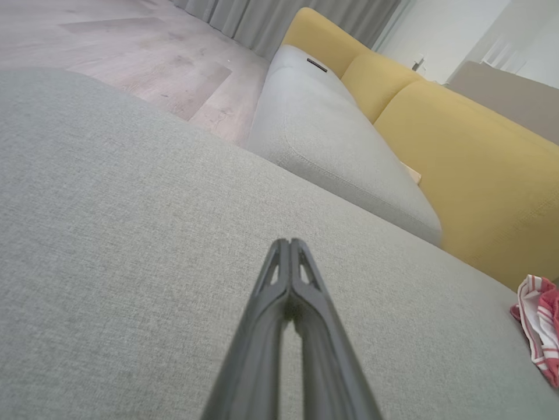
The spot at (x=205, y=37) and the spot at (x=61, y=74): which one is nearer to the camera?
The spot at (x=61, y=74)

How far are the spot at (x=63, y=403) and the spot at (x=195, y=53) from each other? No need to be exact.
~2362mm

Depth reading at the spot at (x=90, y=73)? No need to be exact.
~1132mm

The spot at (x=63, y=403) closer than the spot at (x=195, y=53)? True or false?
True

